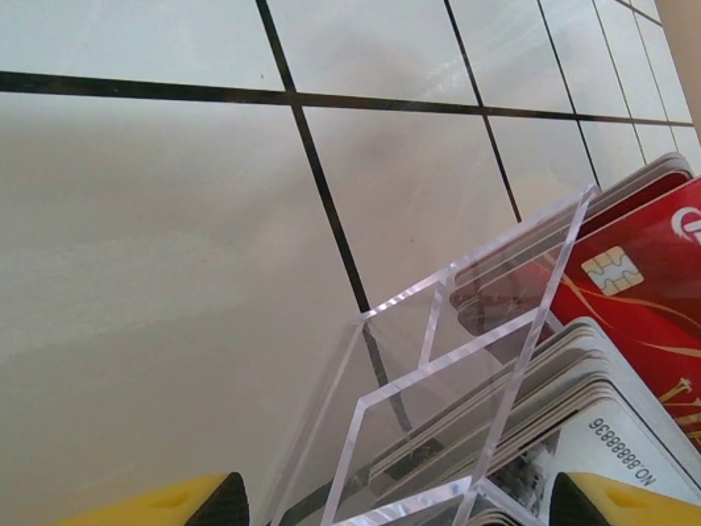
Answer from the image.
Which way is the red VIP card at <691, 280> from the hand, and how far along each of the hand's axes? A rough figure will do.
6 centimetres to the right, 3 centimetres up, 3 centimetres forward
